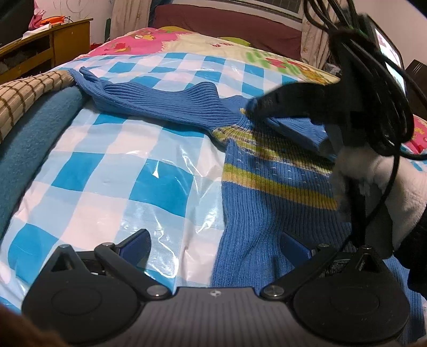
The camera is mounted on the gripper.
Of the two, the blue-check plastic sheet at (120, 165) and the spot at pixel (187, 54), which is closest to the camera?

the blue-check plastic sheet at (120, 165)

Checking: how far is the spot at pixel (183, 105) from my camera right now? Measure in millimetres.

roughly 261 millimetres

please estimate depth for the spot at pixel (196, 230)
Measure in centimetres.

roughly 17.0 centimetres

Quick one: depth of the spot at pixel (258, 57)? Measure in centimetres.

roughly 72.7 centimetres

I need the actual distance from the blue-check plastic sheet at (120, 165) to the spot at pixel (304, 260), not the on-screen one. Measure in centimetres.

roughly 18.7 centimetres

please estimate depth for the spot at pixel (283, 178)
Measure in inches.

roughly 9.0 inches

